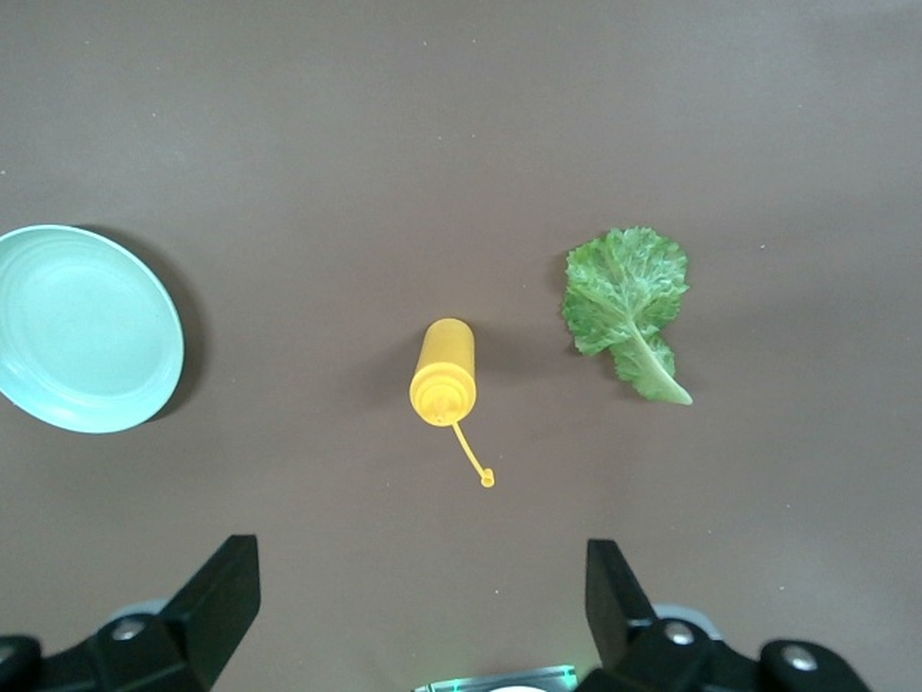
Operator: Along the gripper frame's vertical axis, how far is the yellow squeeze bottle located at [442, 388] from where the gripper points?
Robot: 0.006m up.
Operator: Along the gripper's forward direction, how far do the fingertips have left to the yellow squeeze bottle located at [442, 388]?
Robot: ~0.224m.
Operator: is the green lettuce leaf located at [625, 277] on the gripper's right side
True or false?
Robot: True.
Operator: Moving forward 0.4m along where it's aimed, does the hand stay short of the green lettuce leaf located at [625, 277]? True or false?
Robot: False.
